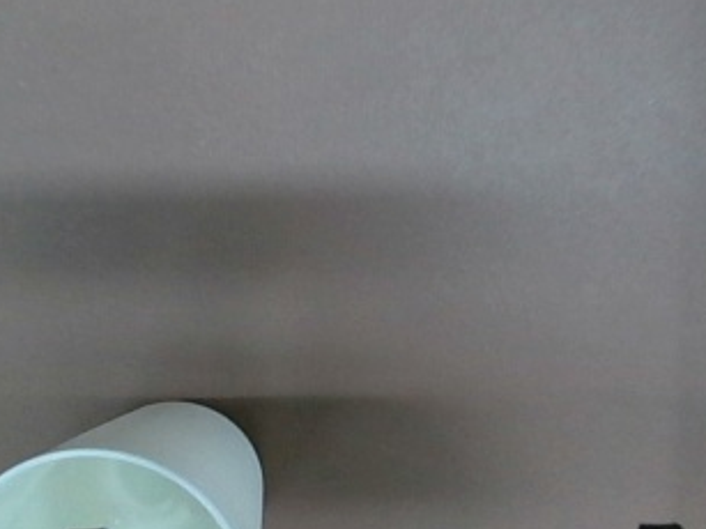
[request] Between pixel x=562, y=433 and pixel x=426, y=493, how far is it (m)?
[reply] 0.050 m
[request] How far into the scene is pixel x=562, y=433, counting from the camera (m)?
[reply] 0.296 m
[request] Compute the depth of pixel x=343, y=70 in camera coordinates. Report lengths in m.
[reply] 0.287 m
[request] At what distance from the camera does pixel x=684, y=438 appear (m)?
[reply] 0.294 m
